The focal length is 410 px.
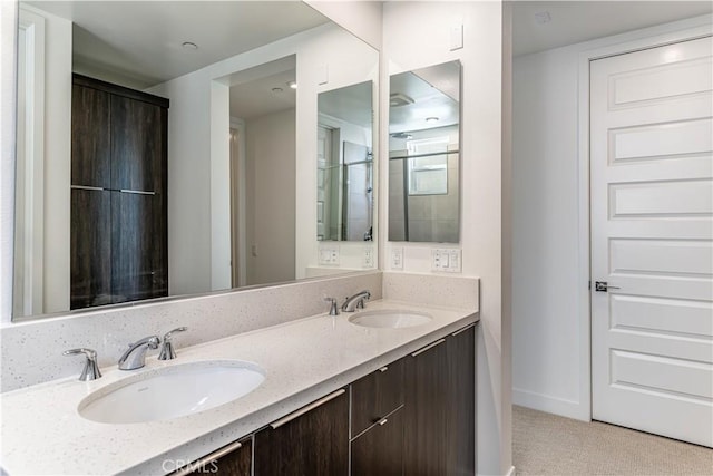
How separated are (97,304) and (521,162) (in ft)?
8.86

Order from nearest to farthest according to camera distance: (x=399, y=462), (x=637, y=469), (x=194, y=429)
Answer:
(x=194, y=429) → (x=399, y=462) → (x=637, y=469)

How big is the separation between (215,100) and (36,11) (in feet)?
1.79

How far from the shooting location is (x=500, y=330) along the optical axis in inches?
74.2

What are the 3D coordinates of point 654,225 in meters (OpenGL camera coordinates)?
(1.79, 0.07, -2.44)

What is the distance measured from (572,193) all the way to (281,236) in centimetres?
203

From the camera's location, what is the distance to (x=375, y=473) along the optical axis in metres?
1.23

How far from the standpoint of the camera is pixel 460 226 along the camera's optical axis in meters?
1.97

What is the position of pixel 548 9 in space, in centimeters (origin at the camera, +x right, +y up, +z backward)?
(105, 125, -222)

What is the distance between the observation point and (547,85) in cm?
279

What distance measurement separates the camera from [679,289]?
238 centimetres

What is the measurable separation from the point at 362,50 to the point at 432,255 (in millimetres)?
1137

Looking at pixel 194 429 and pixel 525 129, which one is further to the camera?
pixel 525 129

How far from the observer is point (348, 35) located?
204 centimetres

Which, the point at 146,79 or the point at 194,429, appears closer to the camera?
the point at 194,429

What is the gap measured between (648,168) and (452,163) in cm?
137

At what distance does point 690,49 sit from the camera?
92.4 inches

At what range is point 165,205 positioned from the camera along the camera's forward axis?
1308 mm

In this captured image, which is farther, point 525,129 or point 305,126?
point 525,129

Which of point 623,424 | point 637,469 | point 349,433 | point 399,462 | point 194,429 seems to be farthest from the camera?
point 623,424

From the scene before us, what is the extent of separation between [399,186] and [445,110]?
1.47 feet

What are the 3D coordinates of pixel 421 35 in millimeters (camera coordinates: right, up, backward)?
(337, 1048, -2100)

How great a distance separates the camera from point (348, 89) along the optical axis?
2.14 metres
